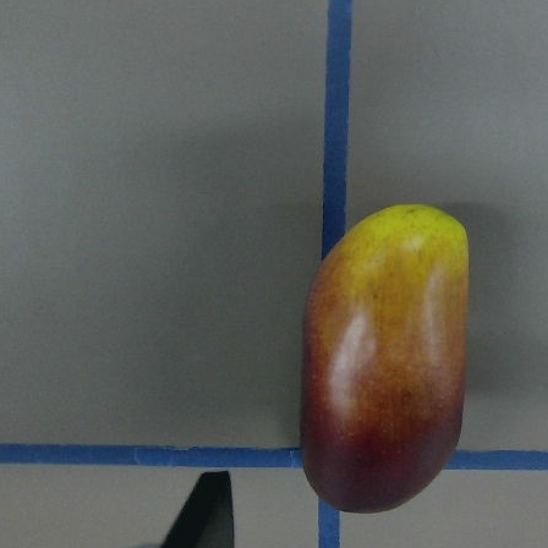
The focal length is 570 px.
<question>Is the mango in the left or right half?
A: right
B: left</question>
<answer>A</answer>
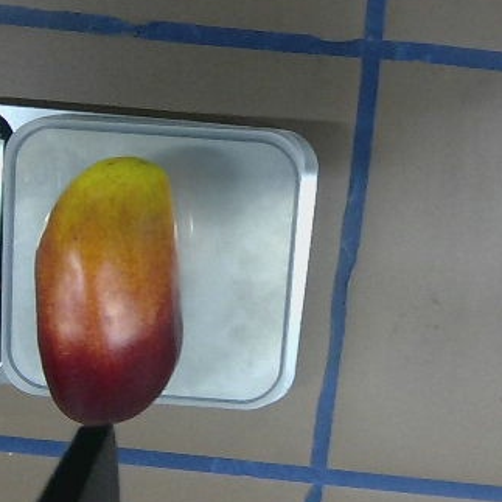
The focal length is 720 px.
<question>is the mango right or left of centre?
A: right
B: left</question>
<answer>B</answer>
